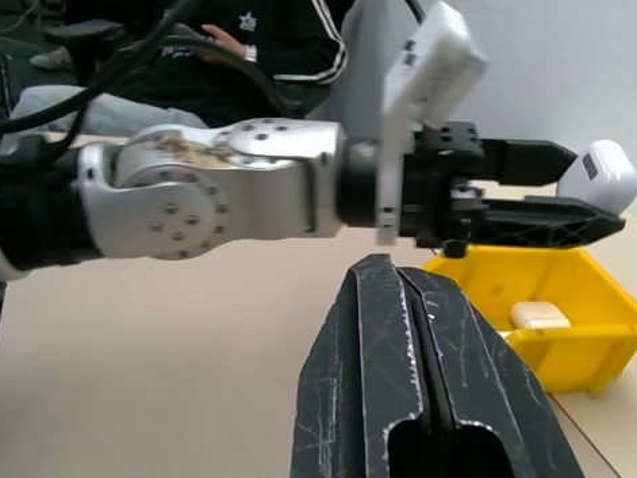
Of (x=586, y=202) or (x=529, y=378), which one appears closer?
(x=529, y=378)

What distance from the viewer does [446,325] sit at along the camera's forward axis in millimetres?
71

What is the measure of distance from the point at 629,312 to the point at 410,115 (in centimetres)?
29.4

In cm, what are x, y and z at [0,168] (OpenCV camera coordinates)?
(-14.8, -3.3, 25.9)

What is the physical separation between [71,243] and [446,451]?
0.251 metres

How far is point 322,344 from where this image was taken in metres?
0.071

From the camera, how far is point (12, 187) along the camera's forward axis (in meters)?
0.258

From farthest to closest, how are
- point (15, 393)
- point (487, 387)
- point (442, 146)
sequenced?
point (15, 393)
point (442, 146)
point (487, 387)

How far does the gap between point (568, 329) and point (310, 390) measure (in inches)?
14.00

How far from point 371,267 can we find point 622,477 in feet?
1.242

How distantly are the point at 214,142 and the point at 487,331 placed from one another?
0.216 meters

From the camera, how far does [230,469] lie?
32.0 centimetres

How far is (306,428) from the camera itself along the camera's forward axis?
0.060 meters

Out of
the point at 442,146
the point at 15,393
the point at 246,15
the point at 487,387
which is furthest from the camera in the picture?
the point at 246,15

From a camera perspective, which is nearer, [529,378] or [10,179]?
[529,378]

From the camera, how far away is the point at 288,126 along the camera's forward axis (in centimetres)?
27.5

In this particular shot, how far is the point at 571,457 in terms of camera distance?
0.189 feet

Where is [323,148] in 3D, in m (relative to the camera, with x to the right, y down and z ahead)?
(0.003, -0.044, 0.260)

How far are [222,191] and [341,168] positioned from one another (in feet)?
0.194

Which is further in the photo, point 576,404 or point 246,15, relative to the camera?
point 246,15

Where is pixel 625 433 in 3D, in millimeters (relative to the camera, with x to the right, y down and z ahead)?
(233, 148, 386)

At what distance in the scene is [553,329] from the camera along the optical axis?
36.5 cm

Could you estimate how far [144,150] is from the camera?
0.261m
